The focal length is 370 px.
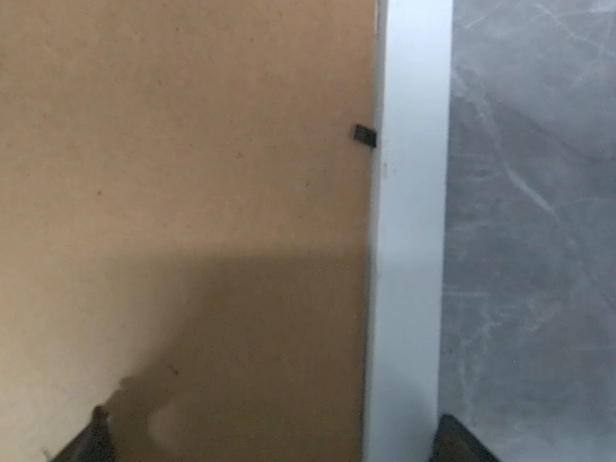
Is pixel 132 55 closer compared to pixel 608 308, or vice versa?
pixel 132 55

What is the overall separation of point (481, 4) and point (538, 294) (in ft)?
0.302

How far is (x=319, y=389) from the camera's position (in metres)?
0.102

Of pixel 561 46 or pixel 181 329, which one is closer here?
pixel 181 329

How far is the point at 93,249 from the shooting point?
9.3 cm

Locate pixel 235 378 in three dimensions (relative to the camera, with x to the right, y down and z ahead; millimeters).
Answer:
(-20, 37, 98)

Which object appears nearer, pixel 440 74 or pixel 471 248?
pixel 440 74

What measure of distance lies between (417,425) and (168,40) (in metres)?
0.116

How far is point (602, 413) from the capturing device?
13.6 centimetres

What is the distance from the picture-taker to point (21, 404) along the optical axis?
0.089 meters

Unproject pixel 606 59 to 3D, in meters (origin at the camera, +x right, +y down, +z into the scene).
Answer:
(0.099, -0.054, 0.135)

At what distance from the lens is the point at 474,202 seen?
0.128m

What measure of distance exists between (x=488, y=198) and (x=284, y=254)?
0.072m

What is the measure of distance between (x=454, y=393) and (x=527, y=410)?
2.6 centimetres

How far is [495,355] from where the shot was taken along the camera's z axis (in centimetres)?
12.9

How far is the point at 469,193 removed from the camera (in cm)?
12.7

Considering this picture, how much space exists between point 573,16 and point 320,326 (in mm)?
129

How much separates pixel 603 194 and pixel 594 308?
36mm

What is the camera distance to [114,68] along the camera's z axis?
3.68 inches

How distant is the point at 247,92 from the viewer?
9.9cm

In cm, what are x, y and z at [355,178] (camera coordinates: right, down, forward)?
(1.3, -1.4, 10.4)
